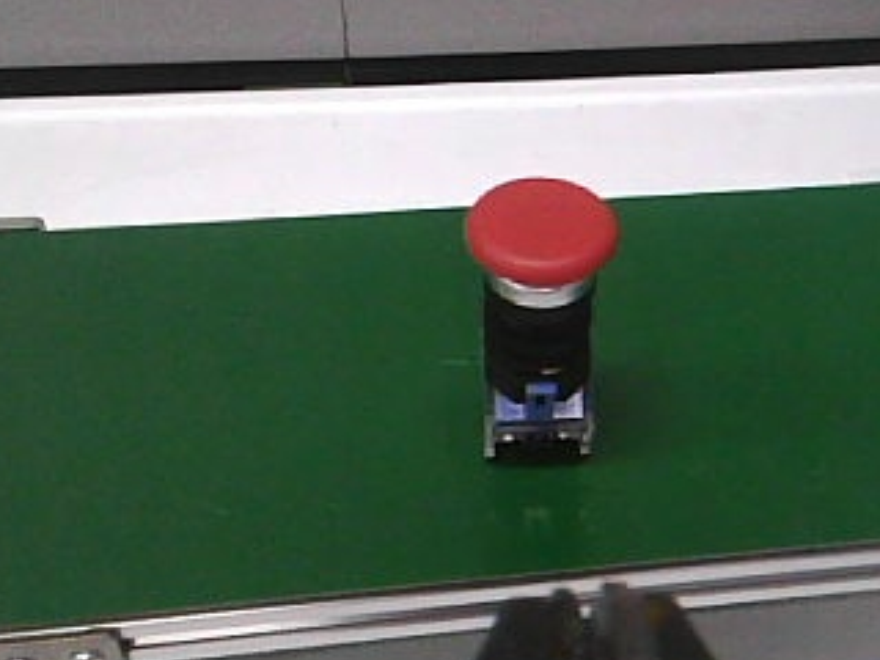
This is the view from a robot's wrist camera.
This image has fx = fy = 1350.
[INFO] depth of the red cap at column 537, row 232: 31.0 cm.
[INFO] the red cap at column 537, row 232 - width: 3.4 cm.
[INFO] the green conveyor belt at column 12, row 430 range from camera: 37.5 cm.
